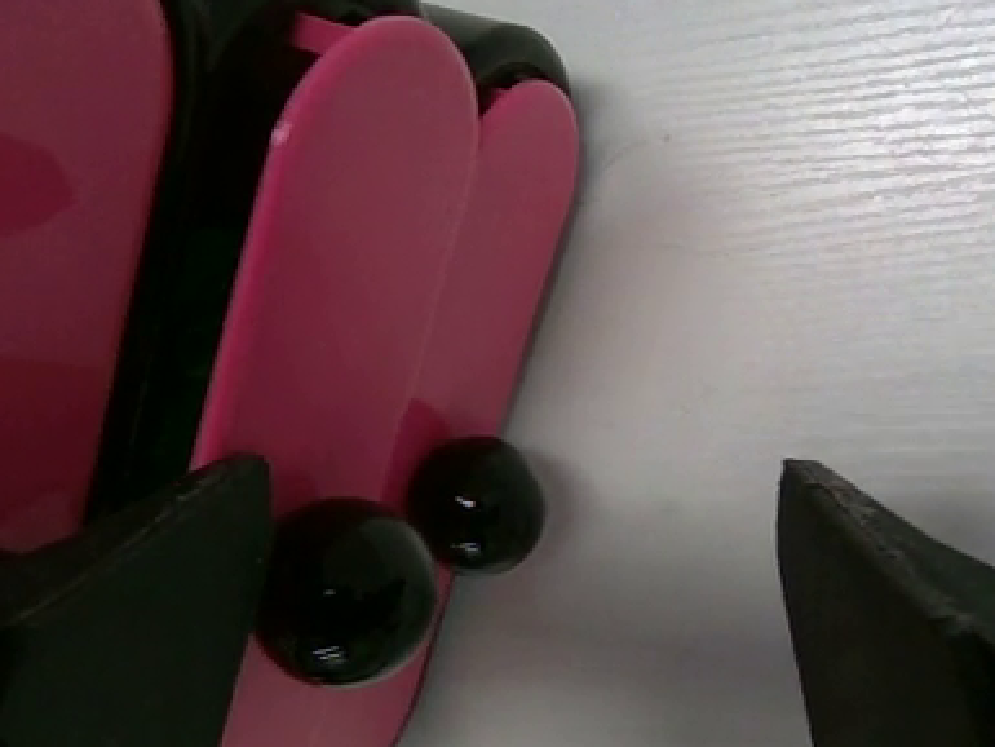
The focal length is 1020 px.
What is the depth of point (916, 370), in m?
0.21
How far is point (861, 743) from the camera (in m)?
0.10
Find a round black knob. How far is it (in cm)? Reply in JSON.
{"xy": [347, 613], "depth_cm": 15.7}
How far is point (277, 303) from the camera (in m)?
0.15
